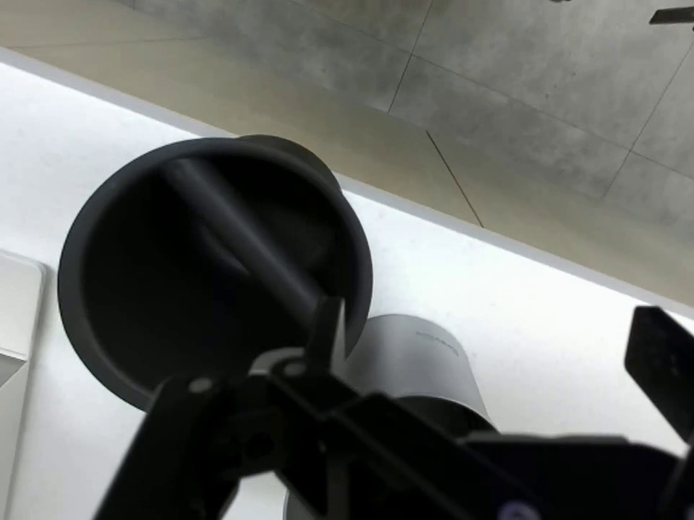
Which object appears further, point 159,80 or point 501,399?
point 159,80

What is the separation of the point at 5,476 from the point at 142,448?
581mm

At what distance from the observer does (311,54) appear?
1.245 metres

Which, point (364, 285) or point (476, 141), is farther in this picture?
point (476, 141)

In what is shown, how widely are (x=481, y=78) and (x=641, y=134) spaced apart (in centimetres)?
44.3

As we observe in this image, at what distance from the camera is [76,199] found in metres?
0.455

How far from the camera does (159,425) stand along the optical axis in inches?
3.84

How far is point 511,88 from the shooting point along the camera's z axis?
1260 mm

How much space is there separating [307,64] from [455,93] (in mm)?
359

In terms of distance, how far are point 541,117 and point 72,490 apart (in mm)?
1200

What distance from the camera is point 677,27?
1193 millimetres

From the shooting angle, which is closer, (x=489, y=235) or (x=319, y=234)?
(x=319, y=234)

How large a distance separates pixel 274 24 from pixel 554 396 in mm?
1039

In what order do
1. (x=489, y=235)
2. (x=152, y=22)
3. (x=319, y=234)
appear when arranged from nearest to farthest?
(x=319, y=234) < (x=489, y=235) < (x=152, y=22)

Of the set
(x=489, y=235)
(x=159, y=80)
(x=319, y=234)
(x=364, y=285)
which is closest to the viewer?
(x=364, y=285)

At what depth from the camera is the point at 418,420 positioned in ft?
0.298

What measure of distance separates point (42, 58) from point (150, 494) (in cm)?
54.7

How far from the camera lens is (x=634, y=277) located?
0.599 m

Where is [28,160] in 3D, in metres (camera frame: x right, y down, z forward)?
(-0.250, -0.079, 0.442)

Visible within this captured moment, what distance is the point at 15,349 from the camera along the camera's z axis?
1.629 ft

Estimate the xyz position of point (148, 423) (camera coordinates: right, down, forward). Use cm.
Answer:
(-3.5, 2.9, 9.8)

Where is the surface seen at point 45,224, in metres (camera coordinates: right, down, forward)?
(-0.249, -0.030, 0.464)

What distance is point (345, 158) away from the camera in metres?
0.605
